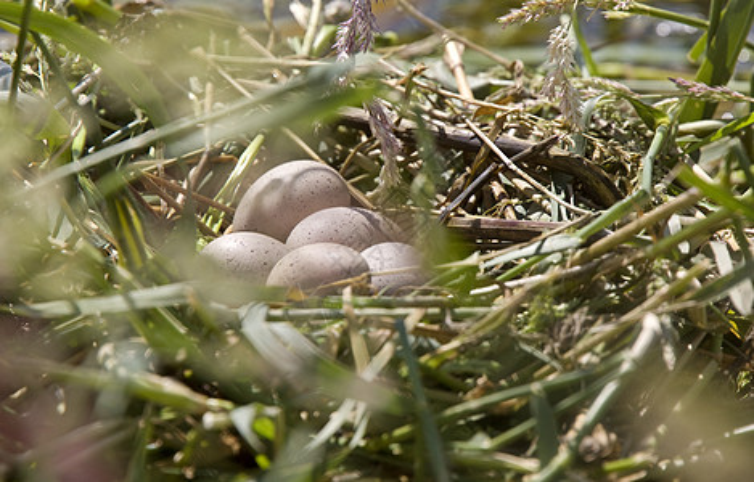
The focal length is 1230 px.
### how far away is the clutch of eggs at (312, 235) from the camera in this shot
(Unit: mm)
Roughly 497 millimetres.

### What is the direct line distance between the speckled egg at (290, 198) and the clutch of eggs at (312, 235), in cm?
Just about 2.9 centimetres.

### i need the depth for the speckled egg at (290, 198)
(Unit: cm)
51.8 centimetres or so.

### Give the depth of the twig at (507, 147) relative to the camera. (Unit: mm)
About 536 millimetres from the camera.

